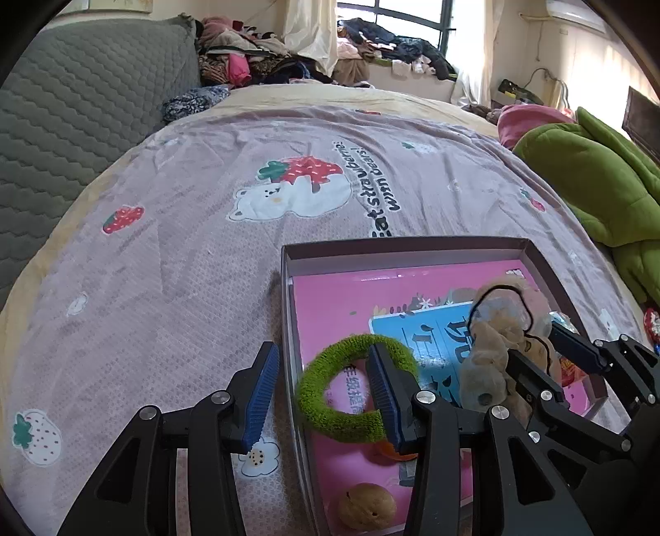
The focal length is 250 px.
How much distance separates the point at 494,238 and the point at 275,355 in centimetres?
26.3

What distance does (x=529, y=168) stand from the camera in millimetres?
434

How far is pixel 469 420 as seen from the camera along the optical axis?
67mm

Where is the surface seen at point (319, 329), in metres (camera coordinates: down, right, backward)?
(0.036, -0.005, -0.193)

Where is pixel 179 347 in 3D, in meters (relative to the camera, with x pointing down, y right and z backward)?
(0.050, -0.113, -0.169)

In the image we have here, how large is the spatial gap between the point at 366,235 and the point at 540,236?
12.07 inches

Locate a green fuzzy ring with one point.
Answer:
(307, 396)

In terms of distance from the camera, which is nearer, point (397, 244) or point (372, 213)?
point (397, 244)

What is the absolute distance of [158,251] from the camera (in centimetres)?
22.9

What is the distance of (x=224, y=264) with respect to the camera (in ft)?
0.732

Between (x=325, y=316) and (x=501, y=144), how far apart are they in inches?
31.90

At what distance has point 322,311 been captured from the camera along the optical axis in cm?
20.3

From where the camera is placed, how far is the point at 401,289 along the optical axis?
0.723 ft

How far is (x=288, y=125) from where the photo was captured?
1.544 ft

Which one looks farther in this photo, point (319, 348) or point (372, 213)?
point (372, 213)

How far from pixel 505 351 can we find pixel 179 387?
8.35 inches

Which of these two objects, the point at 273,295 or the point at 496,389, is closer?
the point at 496,389

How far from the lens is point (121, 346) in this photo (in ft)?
0.522

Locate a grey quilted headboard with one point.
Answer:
(83, 123)
